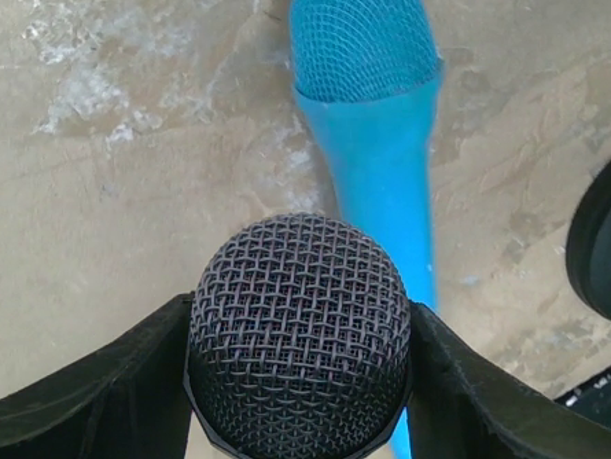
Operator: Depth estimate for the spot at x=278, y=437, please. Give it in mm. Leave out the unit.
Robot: 117
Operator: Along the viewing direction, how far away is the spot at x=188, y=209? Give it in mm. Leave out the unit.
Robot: 230
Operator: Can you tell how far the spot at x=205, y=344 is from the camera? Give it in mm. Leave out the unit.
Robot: 122
